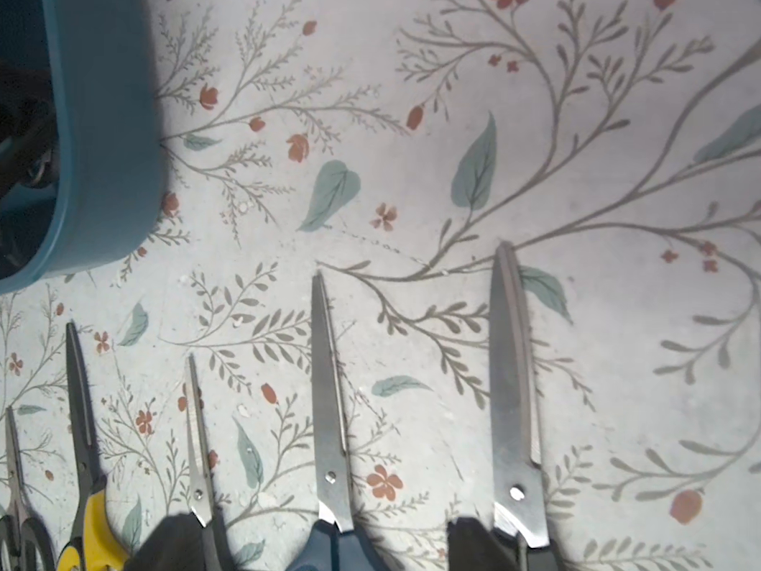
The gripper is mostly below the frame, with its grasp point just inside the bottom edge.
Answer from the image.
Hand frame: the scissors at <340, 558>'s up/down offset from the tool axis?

Down by 10.0cm

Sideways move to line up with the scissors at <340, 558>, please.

Right by 0.8cm

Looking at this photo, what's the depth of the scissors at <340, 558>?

20.0cm

